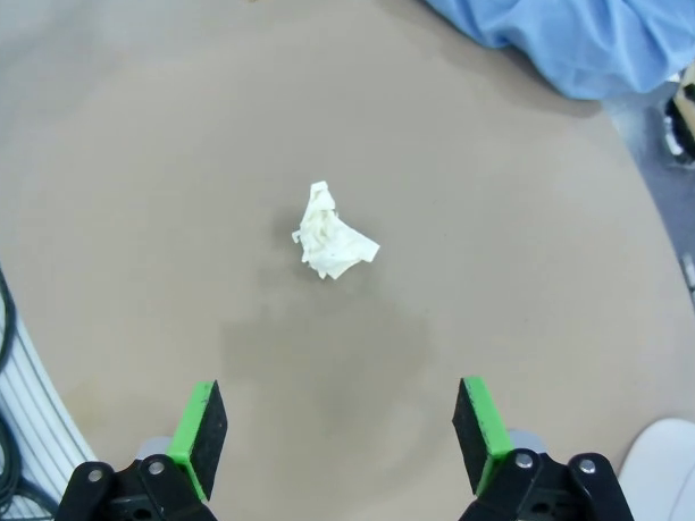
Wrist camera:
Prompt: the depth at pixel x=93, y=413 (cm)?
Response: approximately 29.5 centimeters

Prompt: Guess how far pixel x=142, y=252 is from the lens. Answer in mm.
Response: approximately 307 millimeters

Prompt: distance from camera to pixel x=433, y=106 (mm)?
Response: approximately 331 millimeters

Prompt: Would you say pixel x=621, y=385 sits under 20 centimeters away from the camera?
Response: no

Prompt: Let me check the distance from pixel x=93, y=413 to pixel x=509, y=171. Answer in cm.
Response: approximately 41.9 centimeters

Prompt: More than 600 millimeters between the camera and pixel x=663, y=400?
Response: no

